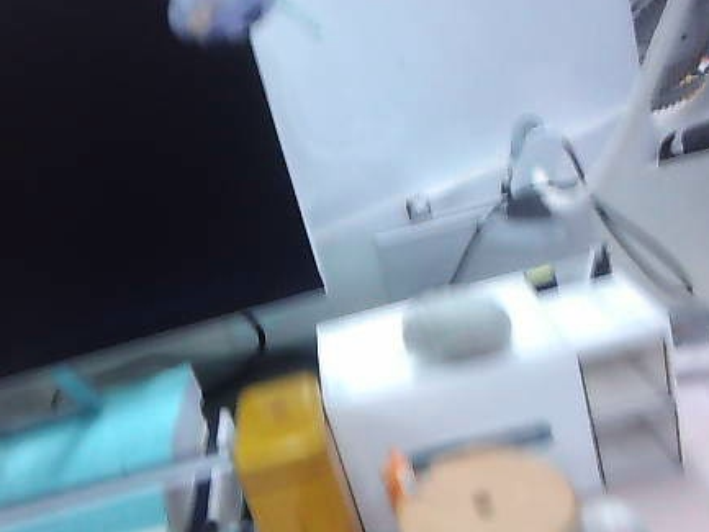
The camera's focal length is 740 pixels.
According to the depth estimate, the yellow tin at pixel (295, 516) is 0.471m from the camera.
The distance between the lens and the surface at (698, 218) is 0.676m.
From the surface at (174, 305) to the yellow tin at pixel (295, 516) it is 0.167m.
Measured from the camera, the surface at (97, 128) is 0.482m away.
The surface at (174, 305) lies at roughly 0.526m from the camera.
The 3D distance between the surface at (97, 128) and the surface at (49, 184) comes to 0.052m.
